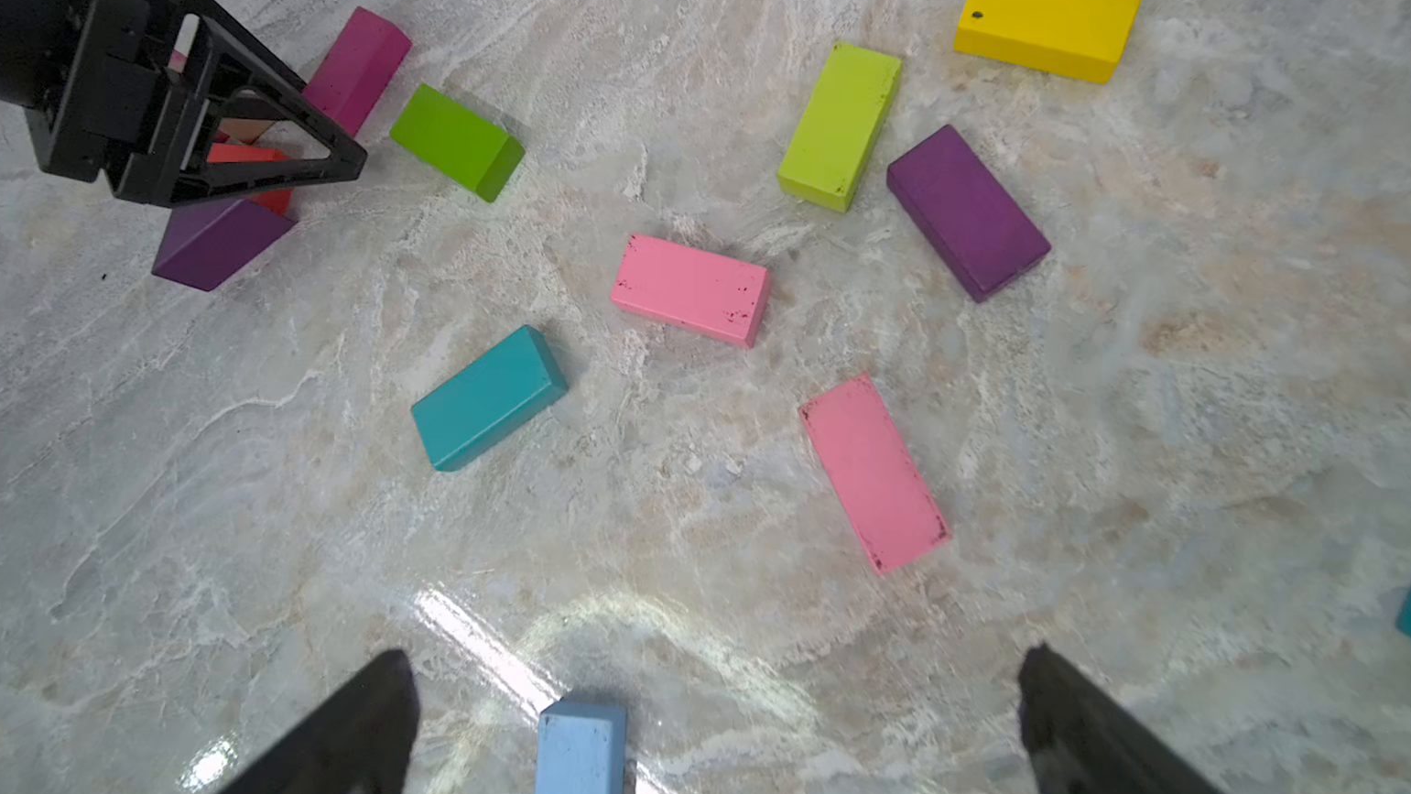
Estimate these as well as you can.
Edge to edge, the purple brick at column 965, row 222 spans 3.3 centimetres.
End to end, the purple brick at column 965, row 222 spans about 6.1 centimetres.
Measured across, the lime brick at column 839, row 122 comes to 3.1 centimetres.
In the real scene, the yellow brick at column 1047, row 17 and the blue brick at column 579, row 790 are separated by 31.6 centimetres, point to point.
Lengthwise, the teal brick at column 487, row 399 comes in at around 6.4 centimetres.
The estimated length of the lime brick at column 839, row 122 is 6.4 centimetres.
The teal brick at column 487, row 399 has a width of 3.2 centimetres.
